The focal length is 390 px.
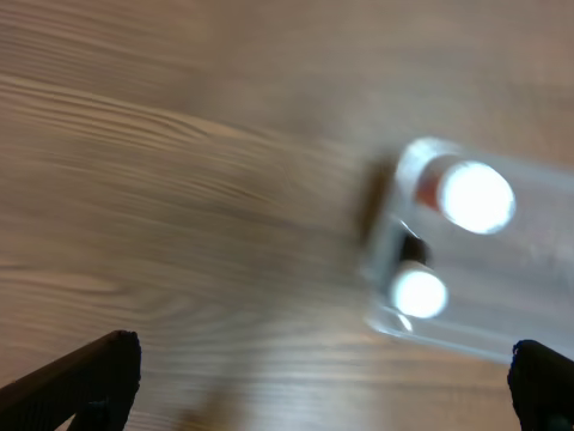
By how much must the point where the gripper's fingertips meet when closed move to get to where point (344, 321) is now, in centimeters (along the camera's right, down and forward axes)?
(4.6, 6.4, 26.1)

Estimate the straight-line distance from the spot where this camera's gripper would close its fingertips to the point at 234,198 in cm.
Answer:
26.4

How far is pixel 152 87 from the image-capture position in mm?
342

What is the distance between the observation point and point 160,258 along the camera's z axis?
361 mm

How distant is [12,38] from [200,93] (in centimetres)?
16.2

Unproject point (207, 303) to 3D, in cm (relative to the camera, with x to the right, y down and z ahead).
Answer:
(-7.2, 8.0, 36.3)

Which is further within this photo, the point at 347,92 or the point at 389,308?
the point at 389,308

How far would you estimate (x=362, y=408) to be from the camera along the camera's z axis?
366mm

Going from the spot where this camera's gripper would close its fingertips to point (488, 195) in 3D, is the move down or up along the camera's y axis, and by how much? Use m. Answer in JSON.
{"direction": "up", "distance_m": 0.044}

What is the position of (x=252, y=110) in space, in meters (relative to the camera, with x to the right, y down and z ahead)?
(-0.028, -0.090, 0.337)

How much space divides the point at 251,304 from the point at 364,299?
0.10m

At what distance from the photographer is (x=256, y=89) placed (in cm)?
33.5

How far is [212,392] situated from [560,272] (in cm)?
34.5

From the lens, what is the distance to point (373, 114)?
1.081ft

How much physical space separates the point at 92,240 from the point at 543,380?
14.41 inches

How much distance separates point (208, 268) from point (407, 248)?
17.8 cm

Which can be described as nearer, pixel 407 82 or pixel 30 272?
pixel 407 82

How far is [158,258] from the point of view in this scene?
0.36 metres

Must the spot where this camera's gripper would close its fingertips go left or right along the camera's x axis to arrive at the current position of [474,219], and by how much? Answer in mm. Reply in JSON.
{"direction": "right", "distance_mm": 91}

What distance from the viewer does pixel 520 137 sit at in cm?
32.2

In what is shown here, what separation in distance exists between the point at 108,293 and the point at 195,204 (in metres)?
0.12

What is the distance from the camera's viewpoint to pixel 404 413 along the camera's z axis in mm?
364

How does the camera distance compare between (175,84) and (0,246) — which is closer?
(175,84)

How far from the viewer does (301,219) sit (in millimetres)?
347

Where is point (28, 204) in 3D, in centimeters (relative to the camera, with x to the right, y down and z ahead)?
(-22.8, -1.0, 36.4)
